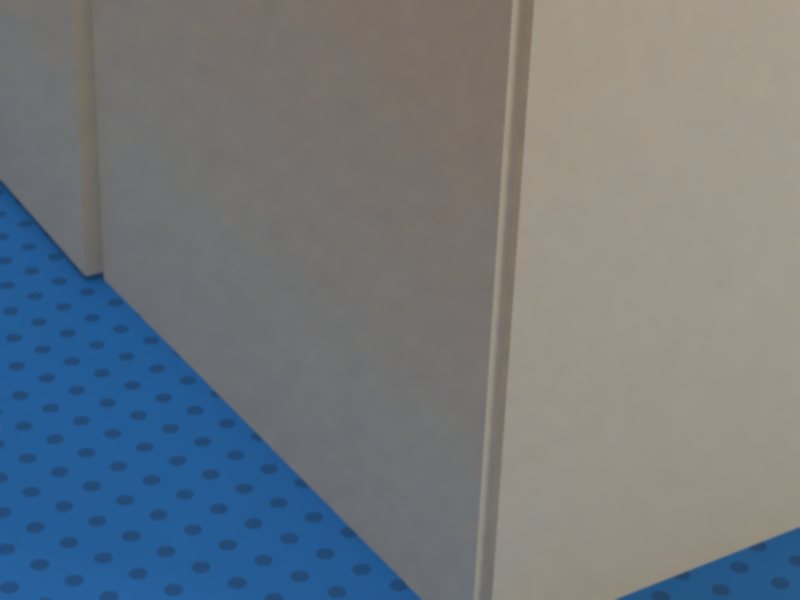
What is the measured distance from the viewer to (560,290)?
0.690m

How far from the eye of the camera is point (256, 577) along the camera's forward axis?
0.786 meters

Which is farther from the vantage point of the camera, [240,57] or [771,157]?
[240,57]

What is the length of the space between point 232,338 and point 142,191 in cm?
8.9

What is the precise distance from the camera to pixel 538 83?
0.643 m

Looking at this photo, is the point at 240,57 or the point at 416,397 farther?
the point at 240,57

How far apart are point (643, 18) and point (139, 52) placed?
291 millimetres

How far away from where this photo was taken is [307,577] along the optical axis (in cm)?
78.7

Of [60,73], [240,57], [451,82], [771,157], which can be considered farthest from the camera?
[60,73]

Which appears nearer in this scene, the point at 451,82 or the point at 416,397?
the point at 451,82

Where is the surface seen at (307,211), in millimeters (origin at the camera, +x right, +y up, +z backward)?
(-35, 33, -779)

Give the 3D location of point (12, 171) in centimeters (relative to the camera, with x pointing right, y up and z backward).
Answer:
(-19.4, 6.4, -103.6)

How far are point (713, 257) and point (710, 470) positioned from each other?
0.095 m

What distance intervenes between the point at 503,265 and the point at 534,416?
64mm

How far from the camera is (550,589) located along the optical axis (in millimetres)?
758

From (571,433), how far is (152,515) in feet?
0.612

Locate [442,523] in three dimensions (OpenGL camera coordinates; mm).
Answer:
(15, -81, -749)

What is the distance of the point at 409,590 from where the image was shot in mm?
782

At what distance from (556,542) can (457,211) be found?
13.8 cm

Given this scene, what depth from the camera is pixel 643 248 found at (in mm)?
703

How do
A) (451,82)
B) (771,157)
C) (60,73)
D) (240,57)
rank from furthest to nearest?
1. (60,73)
2. (240,57)
3. (771,157)
4. (451,82)

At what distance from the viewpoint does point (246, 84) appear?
797mm

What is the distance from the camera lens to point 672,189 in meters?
0.698
